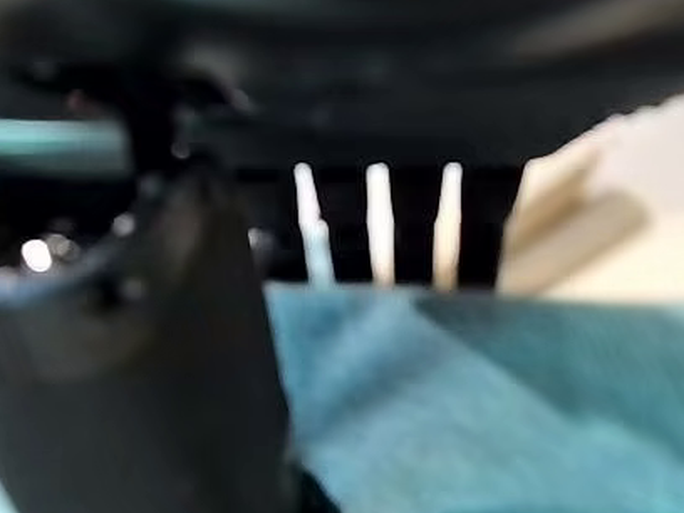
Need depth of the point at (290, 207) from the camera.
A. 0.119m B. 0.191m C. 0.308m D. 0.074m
A
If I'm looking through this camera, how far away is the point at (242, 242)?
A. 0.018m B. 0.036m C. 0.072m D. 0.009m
C
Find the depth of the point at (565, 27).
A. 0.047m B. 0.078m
A
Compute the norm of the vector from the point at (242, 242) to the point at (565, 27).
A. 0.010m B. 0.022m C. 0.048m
C
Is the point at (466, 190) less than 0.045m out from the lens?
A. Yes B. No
B
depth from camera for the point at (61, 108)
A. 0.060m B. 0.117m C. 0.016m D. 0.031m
A
